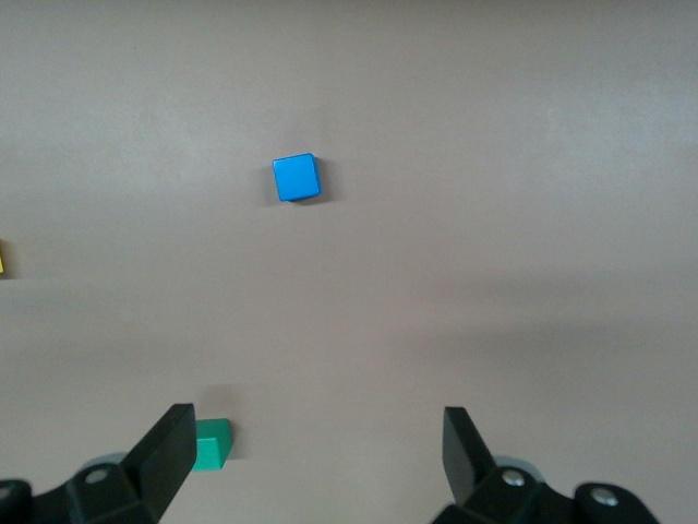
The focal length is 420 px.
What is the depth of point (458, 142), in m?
0.54
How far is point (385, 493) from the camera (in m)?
0.63
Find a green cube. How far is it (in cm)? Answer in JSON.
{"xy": [214, 439], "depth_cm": 56.6}
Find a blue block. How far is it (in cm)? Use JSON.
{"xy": [297, 175], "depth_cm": 50.2}
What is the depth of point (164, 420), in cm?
13.5
